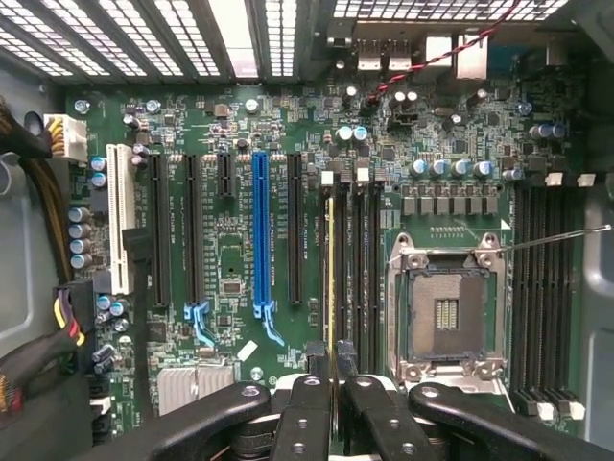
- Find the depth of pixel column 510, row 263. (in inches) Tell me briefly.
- Pixel column 510, row 263 sits 9.5 inches from the camera.
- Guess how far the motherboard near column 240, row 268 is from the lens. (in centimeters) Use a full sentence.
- The camera is separated from the motherboard near column 240, row 268 by 23.4 centimeters.
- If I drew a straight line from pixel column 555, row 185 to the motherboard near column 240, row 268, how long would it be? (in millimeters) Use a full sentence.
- The motherboard near column 240, row 268 lies at a distance from pixel column 555, row 185 of about 197 millimeters.
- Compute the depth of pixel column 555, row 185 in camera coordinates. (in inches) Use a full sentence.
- In this image, the depth of pixel column 555, row 185 is roughly 8.8 inches.
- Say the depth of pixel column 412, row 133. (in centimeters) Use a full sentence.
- Pixel column 412, row 133 has a depth from the camera of 23.4 centimeters.
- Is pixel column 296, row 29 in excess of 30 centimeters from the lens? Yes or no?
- no
